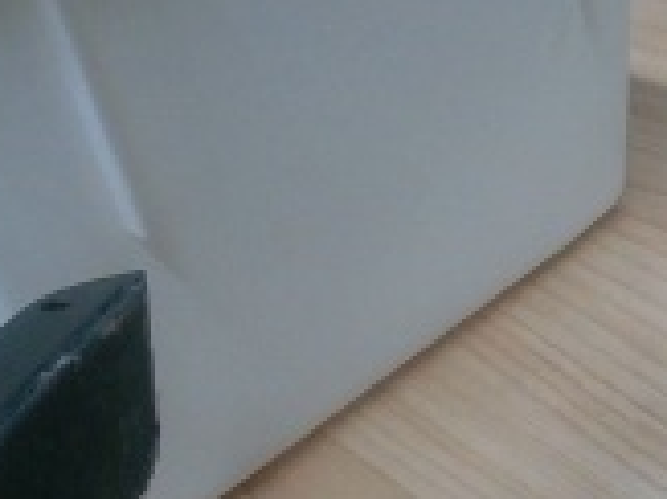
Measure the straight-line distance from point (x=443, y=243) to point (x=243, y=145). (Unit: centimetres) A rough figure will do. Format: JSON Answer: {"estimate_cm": 6}
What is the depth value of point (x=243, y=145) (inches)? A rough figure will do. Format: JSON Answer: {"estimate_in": 6}
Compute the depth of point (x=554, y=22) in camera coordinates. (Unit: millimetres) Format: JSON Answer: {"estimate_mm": 180}
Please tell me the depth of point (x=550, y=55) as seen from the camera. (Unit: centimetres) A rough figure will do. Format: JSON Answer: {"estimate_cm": 18}
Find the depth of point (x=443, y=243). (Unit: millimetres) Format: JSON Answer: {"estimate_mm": 185}
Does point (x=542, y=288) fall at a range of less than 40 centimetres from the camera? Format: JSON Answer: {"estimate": true}
